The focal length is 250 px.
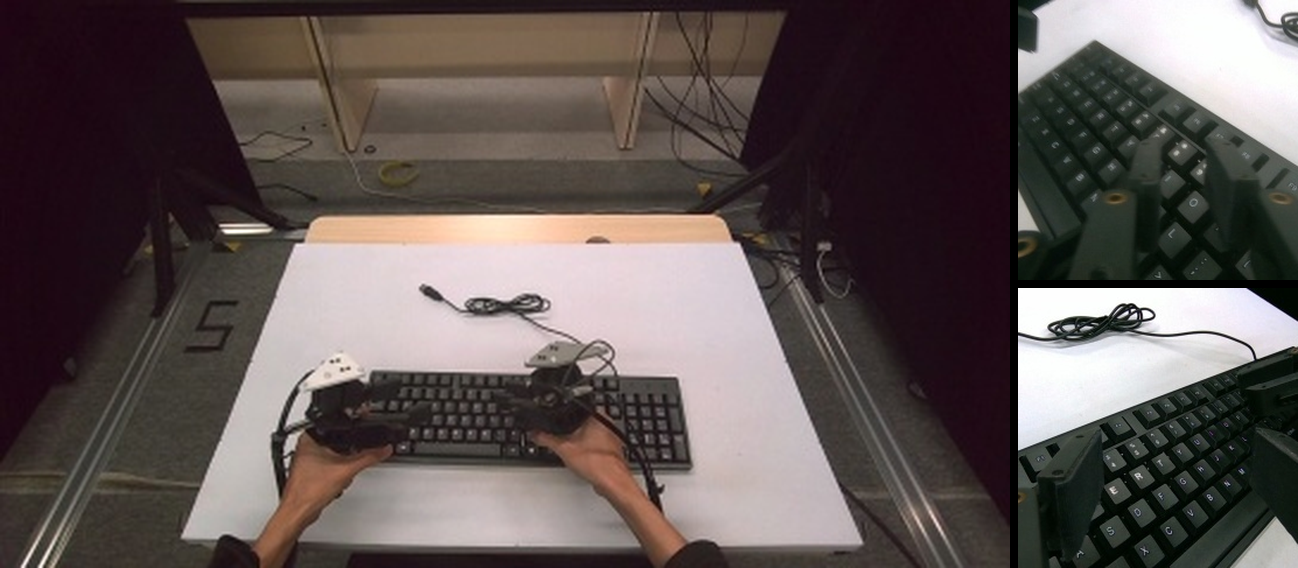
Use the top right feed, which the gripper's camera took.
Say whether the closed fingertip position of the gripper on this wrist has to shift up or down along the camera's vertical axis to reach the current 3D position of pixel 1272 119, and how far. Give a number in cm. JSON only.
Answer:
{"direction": "up", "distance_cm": 2.1}

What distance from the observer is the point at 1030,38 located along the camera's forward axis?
168 millimetres

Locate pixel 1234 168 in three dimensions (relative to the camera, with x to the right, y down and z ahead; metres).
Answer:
(0.024, 0.009, 0.079)

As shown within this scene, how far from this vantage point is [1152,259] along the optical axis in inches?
4.80

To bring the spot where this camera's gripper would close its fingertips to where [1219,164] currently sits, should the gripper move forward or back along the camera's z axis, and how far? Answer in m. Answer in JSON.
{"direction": "back", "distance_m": 0.027}

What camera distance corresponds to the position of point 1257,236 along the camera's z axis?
0.223 ft

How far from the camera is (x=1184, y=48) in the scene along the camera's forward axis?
0.25 meters

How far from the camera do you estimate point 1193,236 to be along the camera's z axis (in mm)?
127

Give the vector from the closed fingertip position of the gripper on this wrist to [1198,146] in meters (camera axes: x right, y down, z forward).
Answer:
(0.014, -0.003, 0.042)

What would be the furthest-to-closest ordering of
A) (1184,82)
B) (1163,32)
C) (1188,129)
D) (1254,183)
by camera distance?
(1163,32) > (1184,82) > (1188,129) > (1254,183)

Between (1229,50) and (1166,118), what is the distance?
107mm

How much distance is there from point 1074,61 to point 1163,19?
4.59 inches

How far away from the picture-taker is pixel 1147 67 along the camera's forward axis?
0.797 ft

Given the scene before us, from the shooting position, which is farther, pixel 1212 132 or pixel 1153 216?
pixel 1212 132

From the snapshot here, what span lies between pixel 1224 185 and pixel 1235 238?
0.02 m

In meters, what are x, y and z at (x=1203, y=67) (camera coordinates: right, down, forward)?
(0.041, -0.065, 0.226)

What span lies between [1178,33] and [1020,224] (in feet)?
0.74

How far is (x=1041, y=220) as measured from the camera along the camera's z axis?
0.15 metres

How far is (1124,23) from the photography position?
0.30 m

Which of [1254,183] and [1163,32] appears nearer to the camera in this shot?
[1254,183]

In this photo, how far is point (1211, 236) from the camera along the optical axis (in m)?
0.12

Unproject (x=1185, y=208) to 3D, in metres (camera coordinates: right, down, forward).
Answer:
(0.014, 0.035, 0.132)

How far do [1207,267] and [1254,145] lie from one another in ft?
0.23

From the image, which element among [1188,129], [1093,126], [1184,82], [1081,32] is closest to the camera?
[1188,129]

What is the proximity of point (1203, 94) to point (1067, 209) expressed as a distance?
0.13 m

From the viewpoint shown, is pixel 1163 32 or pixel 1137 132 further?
pixel 1163 32

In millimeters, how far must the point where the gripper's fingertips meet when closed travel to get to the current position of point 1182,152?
39
